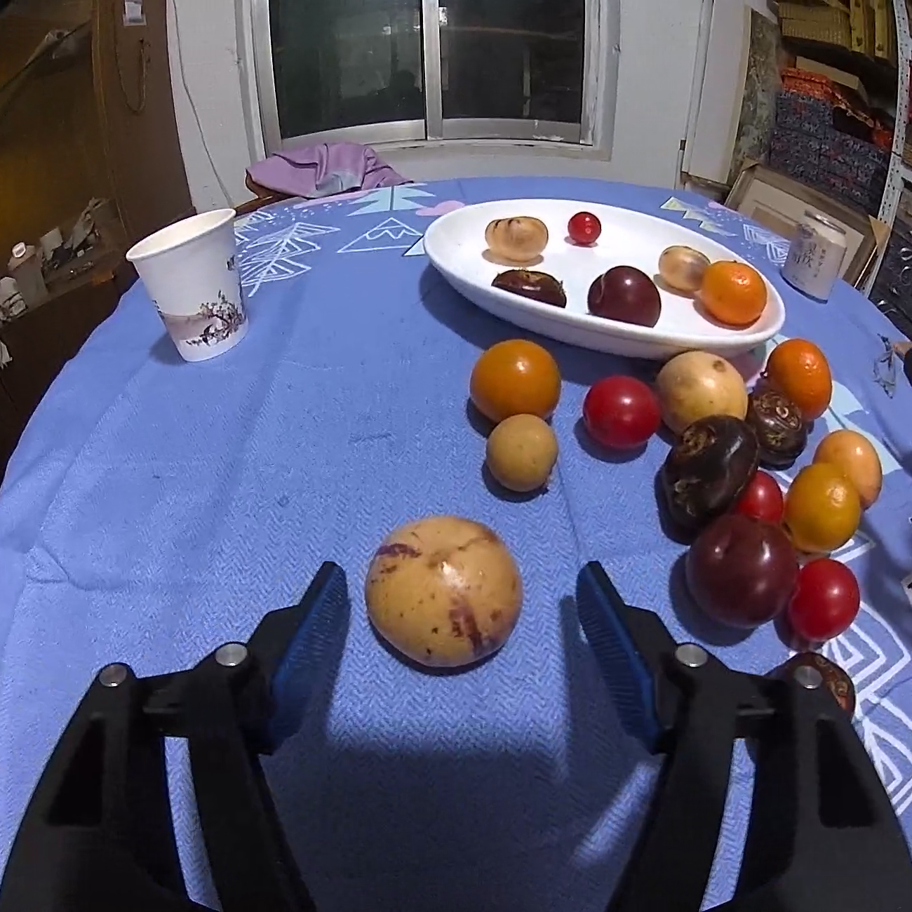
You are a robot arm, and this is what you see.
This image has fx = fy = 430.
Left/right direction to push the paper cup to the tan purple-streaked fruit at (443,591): right.
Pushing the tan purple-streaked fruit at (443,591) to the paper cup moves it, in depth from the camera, farther
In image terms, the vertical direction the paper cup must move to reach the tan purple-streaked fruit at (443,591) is down.
